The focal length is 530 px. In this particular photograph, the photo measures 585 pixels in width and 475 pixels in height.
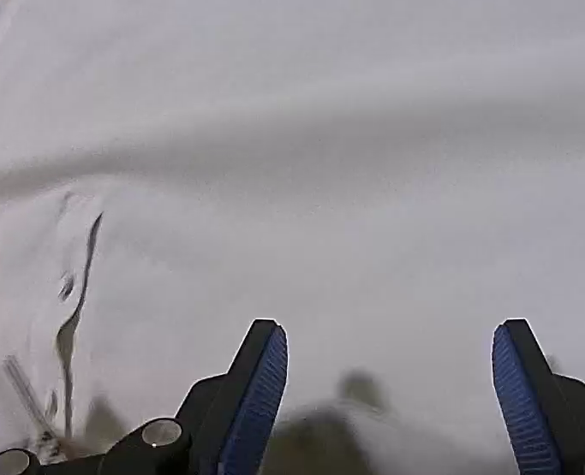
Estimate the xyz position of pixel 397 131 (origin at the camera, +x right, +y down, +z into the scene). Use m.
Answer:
(0.036, -0.037, 0.180)

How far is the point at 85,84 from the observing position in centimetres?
27.6

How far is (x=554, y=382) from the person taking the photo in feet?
0.286

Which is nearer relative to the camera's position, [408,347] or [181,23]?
[408,347]

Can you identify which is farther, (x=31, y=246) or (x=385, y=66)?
(x=31, y=246)

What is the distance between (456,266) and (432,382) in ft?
0.117

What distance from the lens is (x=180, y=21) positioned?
260 millimetres

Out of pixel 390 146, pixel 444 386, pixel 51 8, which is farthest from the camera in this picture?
pixel 51 8

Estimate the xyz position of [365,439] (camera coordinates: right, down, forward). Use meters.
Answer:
(0.020, 0.060, 0.148)

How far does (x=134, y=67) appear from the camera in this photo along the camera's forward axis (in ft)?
0.857

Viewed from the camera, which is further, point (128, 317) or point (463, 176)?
point (128, 317)

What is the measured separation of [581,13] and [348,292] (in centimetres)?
13.6

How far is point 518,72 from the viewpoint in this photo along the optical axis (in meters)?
0.168

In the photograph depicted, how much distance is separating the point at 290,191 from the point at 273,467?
95 millimetres

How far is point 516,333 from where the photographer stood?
10.3cm

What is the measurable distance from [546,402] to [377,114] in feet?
0.421

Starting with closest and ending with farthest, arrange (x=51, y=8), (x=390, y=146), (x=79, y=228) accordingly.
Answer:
(x=390, y=146)
(x=79, y=228)
(x=51, y=8)

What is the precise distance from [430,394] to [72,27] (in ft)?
1.022

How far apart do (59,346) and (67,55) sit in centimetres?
18.5

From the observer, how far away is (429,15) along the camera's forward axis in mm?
193

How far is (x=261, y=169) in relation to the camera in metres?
0.199

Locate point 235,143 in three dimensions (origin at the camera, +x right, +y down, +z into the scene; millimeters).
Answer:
(-23, -37, 210)

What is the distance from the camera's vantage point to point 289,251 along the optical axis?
0.182 m
